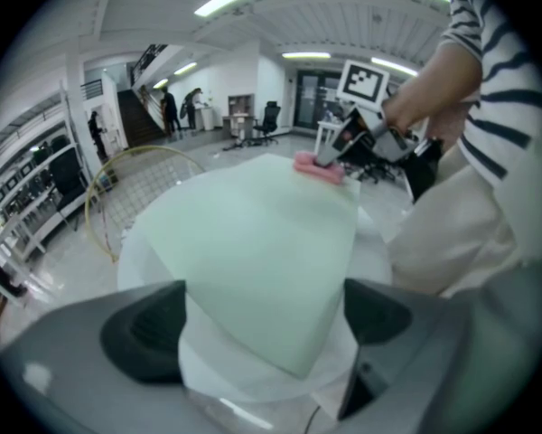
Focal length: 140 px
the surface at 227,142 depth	131.9 in
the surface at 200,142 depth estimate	122.4 in
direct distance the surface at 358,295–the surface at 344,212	4.9 in
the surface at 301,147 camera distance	129.2 in
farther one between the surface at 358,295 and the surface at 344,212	The surface at 344,212
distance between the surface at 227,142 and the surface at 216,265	158.5 in
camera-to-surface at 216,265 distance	4.0 in
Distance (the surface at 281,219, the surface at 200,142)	159.0 in
